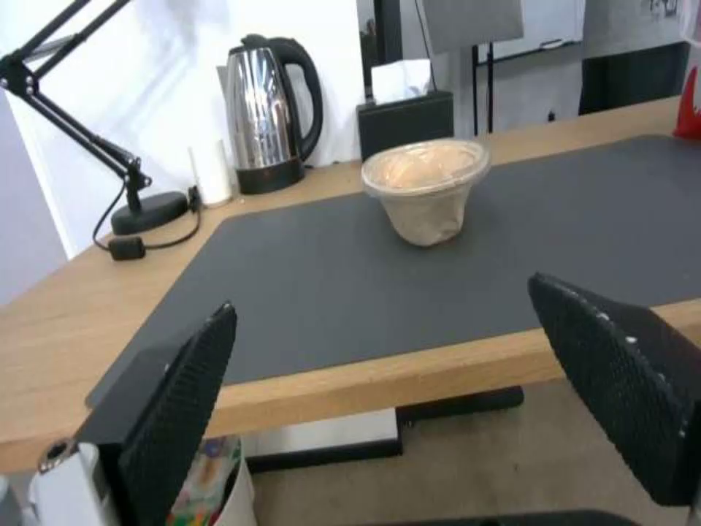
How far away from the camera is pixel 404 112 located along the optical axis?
0.728m

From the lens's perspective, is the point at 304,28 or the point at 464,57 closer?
the point at 304,28

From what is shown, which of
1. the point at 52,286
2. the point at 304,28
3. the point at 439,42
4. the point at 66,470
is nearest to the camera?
the point at 66,470

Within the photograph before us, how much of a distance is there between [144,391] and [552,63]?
123.02 inches

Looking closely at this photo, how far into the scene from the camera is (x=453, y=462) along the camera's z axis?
1.116 metres

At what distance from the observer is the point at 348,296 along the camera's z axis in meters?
0.352

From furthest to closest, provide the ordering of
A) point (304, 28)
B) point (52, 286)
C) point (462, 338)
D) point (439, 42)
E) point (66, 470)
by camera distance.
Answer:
1. point (439, 42)
2. point (304, 28)
3. point (52, 286)
4. point (462, 338)
5. point (66, 470)

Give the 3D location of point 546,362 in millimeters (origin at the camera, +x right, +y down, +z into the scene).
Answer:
(139, 50, 249)

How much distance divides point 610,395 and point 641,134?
0.739 metres

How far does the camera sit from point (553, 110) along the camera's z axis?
2.667m

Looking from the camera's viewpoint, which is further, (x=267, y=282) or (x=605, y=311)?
(x=267, y=282)

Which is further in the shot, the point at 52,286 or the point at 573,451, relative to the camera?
the point at 573,451

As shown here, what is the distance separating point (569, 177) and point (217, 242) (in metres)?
0.527

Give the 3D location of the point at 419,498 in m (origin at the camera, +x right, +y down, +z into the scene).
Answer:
(0.205, 0.508, 1.042)

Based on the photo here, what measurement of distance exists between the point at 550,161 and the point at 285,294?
0.485 m

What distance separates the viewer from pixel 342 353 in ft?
0.929

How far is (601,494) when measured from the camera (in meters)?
0.976

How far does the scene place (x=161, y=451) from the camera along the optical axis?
0.074 metres

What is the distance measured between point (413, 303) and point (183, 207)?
23.17 inches

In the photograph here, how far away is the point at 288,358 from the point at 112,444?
9.01 inches

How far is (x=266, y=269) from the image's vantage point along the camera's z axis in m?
0.437

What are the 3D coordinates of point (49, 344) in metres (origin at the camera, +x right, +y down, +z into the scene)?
(-0.329, 0.062, 0.384)

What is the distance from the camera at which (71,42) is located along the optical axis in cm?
60.6
